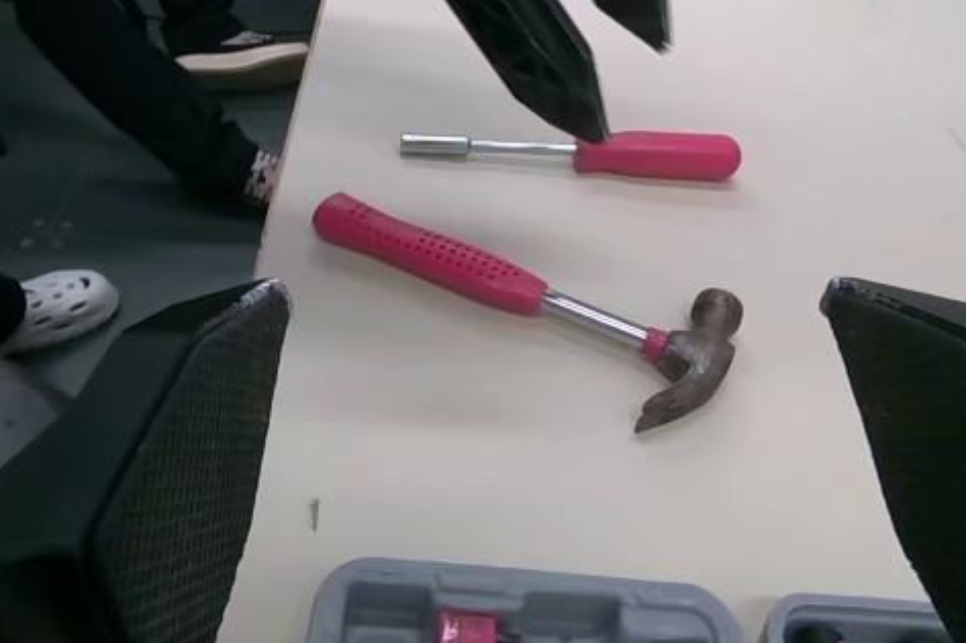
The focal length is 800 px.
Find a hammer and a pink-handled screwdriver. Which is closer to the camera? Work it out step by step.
Hammer: pixel (695, 358), depth: about 30.1 cm
Pink-handled screwdriver: pixel (632, 154), depth: about 39.6 cm
Compare the depths: 30.1 < 39.6
Closer to the camera: hammer
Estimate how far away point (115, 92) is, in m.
1.03
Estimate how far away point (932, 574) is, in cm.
7.9
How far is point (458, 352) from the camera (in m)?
0.31
